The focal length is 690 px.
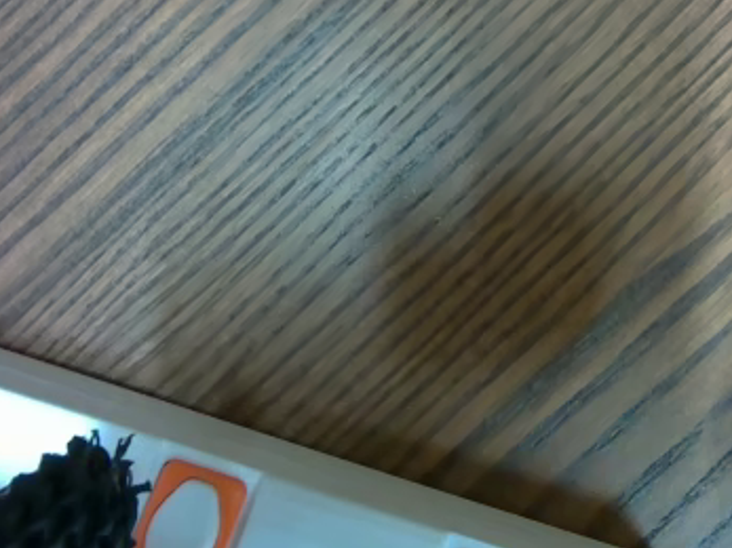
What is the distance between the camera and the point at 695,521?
135 mm

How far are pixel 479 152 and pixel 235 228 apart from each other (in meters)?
0.052

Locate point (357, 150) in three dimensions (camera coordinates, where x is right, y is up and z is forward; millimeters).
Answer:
(-1, 25, 139)

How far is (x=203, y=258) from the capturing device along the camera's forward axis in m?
0.145

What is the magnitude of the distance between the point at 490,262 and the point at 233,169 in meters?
0.055

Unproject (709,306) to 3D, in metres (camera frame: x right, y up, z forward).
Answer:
(0.070, -0.007, 0.131)

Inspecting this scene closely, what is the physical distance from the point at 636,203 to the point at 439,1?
5.7cm

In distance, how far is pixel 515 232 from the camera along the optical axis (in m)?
0.136

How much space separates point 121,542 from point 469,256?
0.076 metres

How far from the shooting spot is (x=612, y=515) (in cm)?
13.8

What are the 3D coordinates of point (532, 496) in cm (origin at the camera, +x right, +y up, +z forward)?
(3.4, -4.6, 13.9)

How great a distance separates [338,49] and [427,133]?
0.080 ft

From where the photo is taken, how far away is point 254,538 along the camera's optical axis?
12.4 cm

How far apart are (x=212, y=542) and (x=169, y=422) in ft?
0.081

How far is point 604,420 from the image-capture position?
13.6 centimetres

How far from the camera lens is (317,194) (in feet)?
0.461

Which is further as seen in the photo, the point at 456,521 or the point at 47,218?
the point at 47,218

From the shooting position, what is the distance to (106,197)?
14.6 cm

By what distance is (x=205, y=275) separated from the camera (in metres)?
0.145
